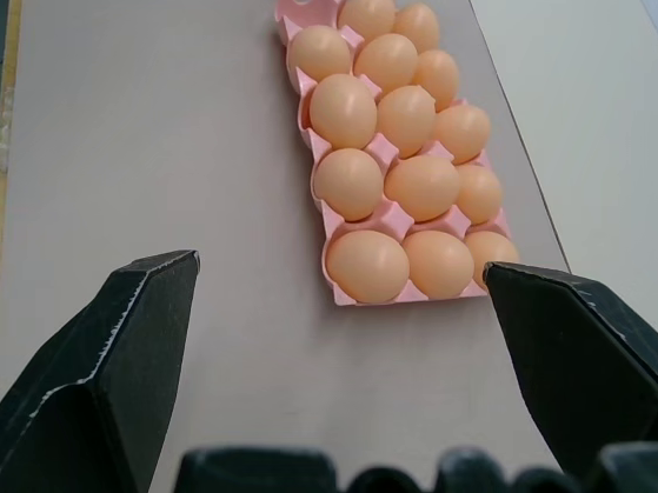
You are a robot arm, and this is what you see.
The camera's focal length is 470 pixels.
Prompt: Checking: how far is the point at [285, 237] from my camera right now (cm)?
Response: 25.9 centimeters

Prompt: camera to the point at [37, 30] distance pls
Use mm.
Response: 253 millimeters

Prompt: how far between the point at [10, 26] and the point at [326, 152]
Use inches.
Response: 7.5 inches

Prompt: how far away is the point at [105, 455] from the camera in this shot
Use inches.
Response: 2.4 inches

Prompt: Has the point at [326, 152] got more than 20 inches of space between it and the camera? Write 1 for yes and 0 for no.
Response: 0

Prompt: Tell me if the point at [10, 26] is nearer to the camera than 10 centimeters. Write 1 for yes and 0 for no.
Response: 0

